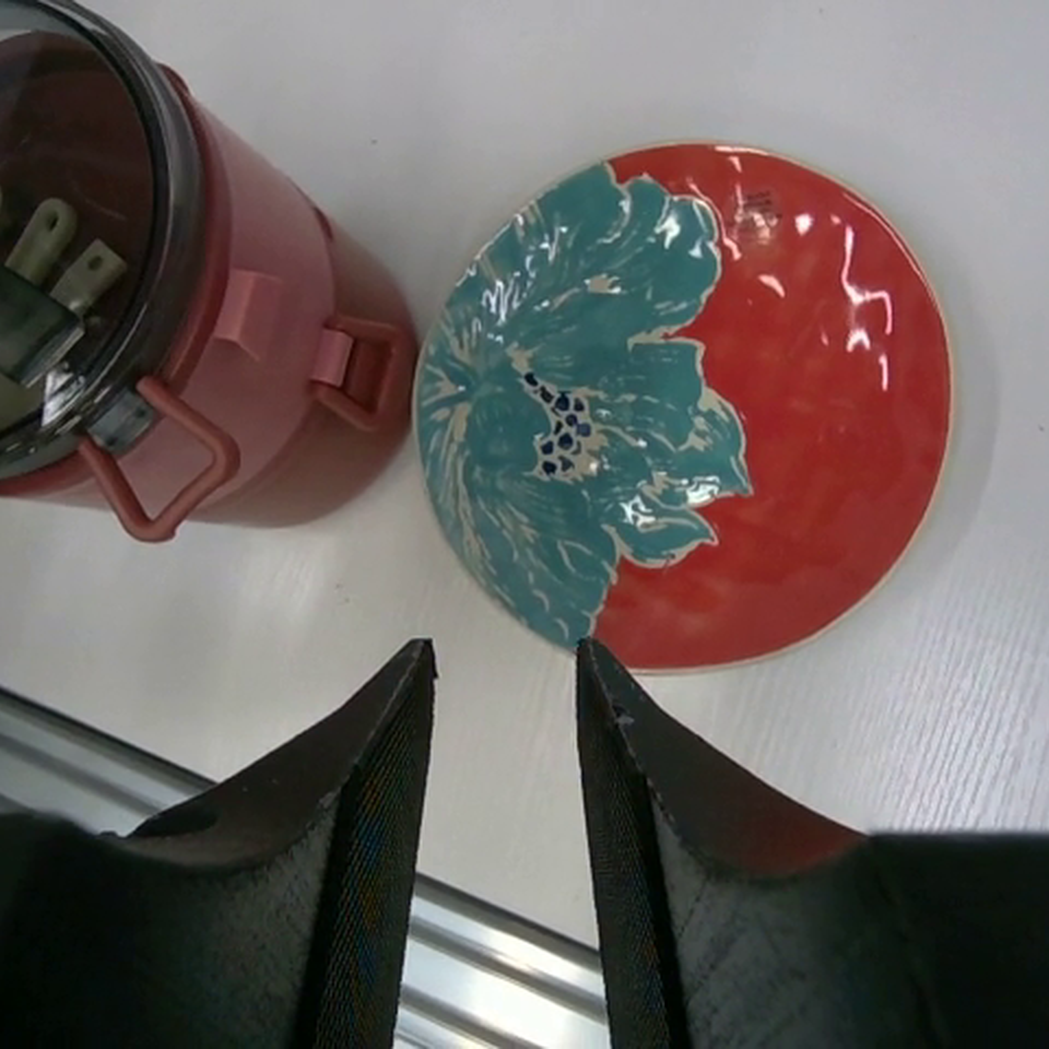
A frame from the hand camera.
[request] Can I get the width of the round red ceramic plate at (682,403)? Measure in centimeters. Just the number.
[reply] 21.0
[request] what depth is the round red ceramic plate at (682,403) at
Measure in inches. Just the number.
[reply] 13.9
